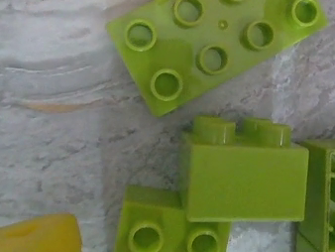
Input: vertical offset, wrist-cam image, gripper line to the loose green legos at column 218, row 25
(Unit: meters) Number only. Positive means down.
Output: -0.038
Input: Depth estimate for the small green brick at column 243, row 174, please. (Unit: meters) Number only.
Output: 0.100
Input: what's the in-plane offset to the small green brick at column 243, row 174 from the tool tip's line
(Unit: meters) Number only. Use signs: + is left and down.
Output: (-0.004, -0.009)
Input: With 0.1 meters more along my pointing direction, would I still be short of the loose green legos at column 218, row 25?
Output: no
Input: How far left or right should I steer the arm to line up with the loose green legos at column 218, row 25? (Unit: meters) Number only. Positive means left.
Output: +0.003
